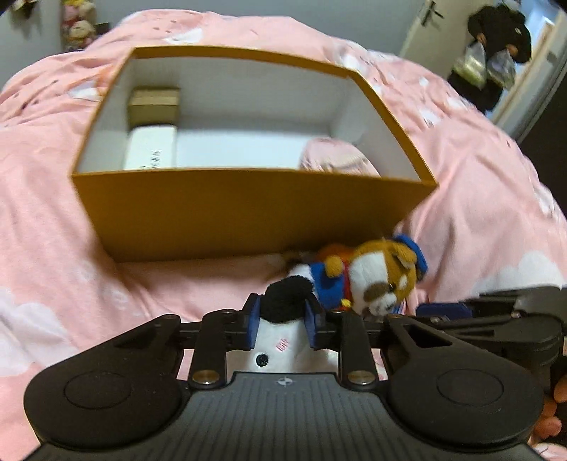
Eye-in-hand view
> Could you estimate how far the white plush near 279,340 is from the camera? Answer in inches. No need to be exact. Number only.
5
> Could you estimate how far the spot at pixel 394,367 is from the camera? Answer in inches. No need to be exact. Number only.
3
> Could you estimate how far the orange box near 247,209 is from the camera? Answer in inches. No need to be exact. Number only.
8
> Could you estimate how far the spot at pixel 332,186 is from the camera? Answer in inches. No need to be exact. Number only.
7
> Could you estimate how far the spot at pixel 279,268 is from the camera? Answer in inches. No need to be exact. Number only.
10
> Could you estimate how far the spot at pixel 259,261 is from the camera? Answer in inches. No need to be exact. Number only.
10
